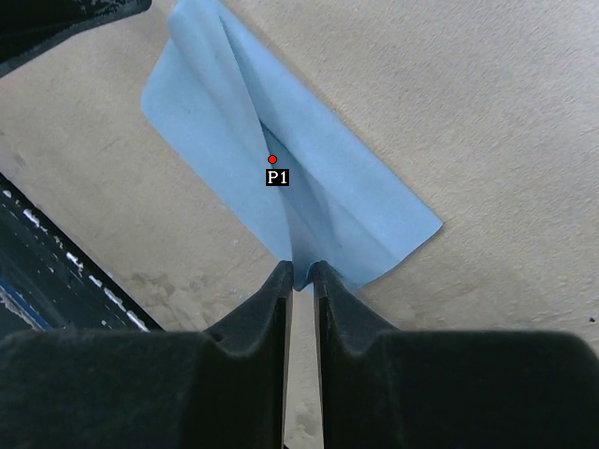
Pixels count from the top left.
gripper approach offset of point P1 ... 1.6 in
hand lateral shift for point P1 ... left: 0.5 in
